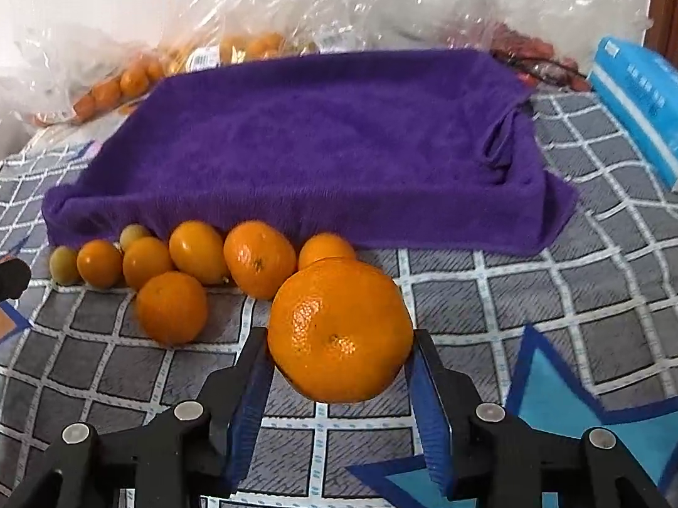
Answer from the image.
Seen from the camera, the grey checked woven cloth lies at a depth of 17 centimeters.
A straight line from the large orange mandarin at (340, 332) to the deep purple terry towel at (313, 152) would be 21 centimeters long.
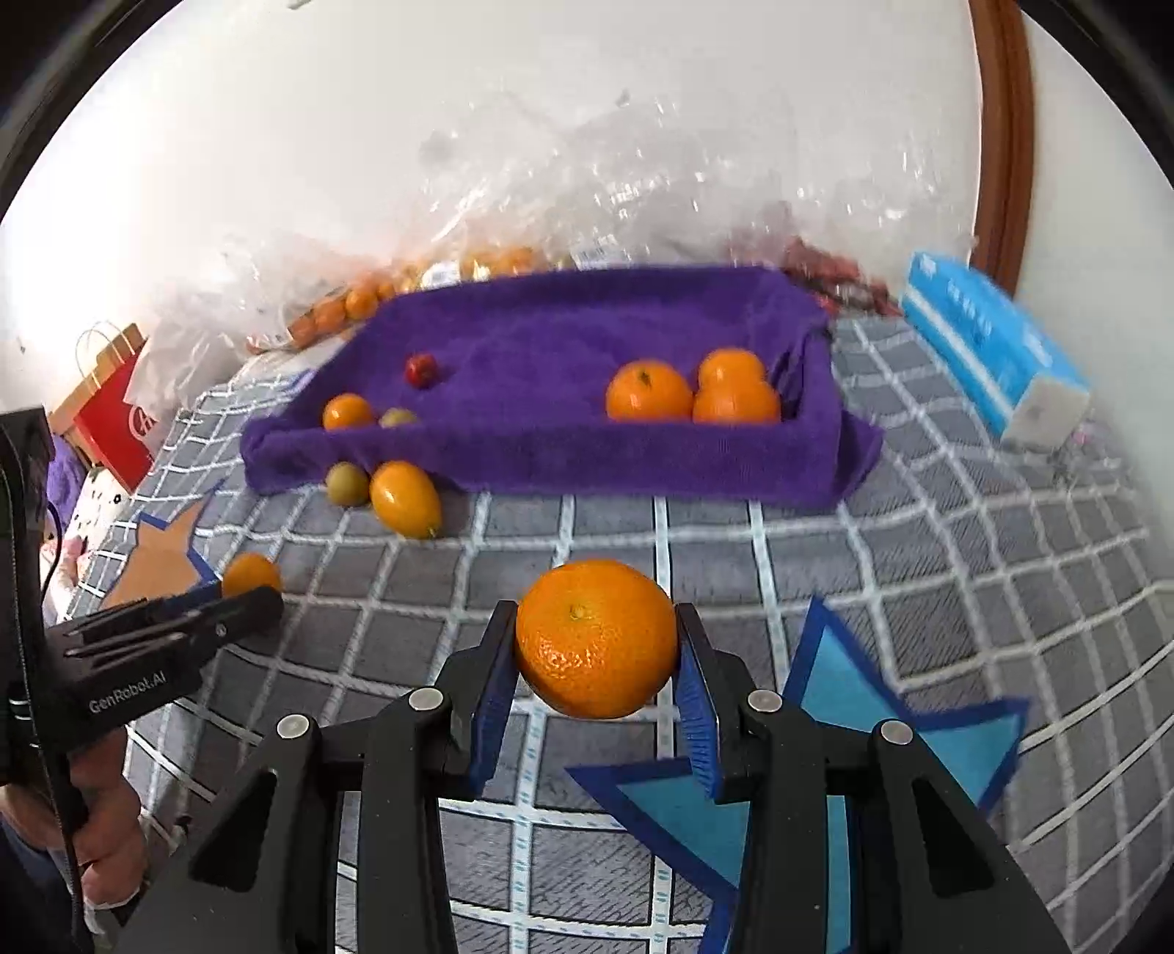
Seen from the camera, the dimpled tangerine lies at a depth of 9 centimeters.
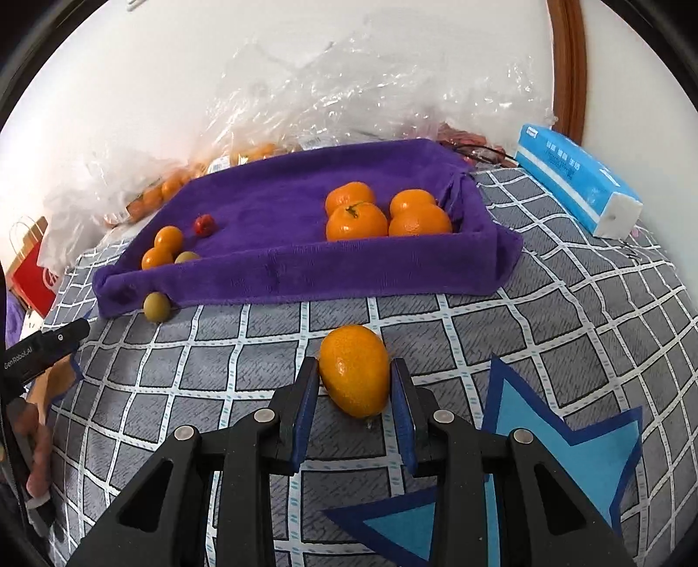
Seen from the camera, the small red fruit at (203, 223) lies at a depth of 23 centimeters.
